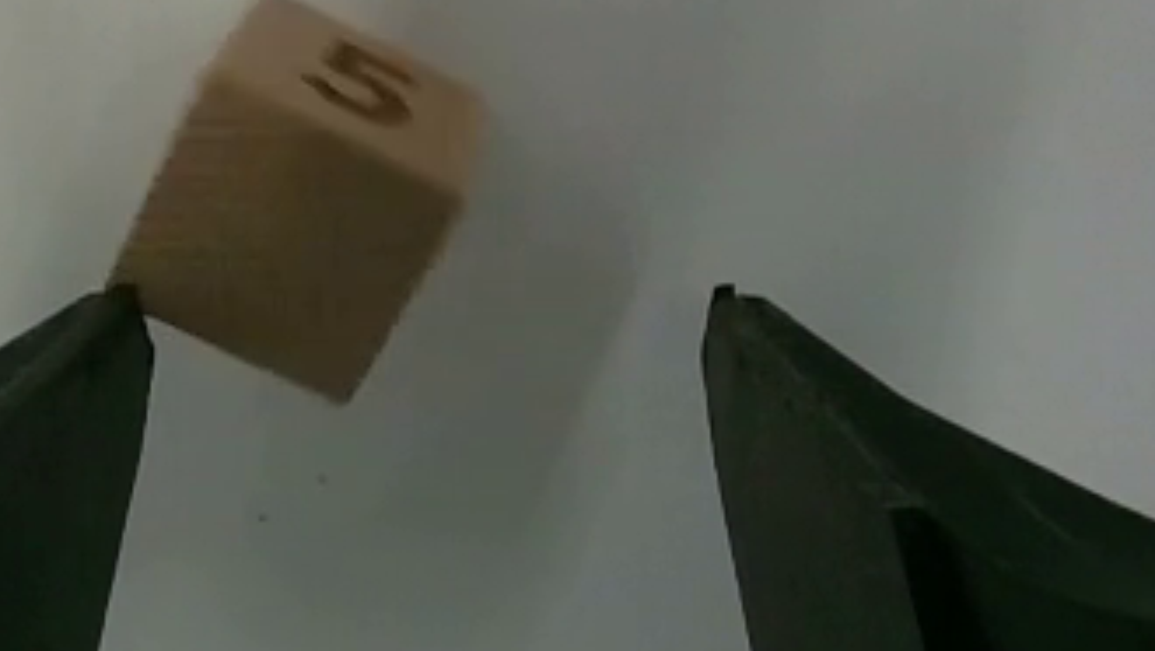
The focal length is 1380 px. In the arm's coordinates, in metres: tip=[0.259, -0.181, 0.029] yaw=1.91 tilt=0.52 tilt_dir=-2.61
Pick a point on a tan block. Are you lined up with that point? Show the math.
Tan block: at (302, 208)
Spot straight below the gripper: (420, 329)
Error right in the image ≈ -0.010 m
Error up in the image ≈ 0.015 m
Image right, in the arm's axes = (cos(yaw), sin(yaw)) = (cos(1.91), sin(1.91)) = (-0.333, 0.943)
Image up, in the arm's axes = (-sin(yaw), cos(yaw)) = (-0.943, -0.333)
Move = error right × image right + error up × image up = -0.010 × (-0.333, 0.943) + 0.015 × (-0.943, -0.333) = (-0.011, -0.014) m
Goal = tip + move = (0.259, -0.181) + (-0.011, -0.014) = (0.248, -0.195) m
Distance to move = √((-0.011)² + (-0.014)²) = 0.018 m
Lined up (within 0.02 m)? 0.018 < 0.02, so yes
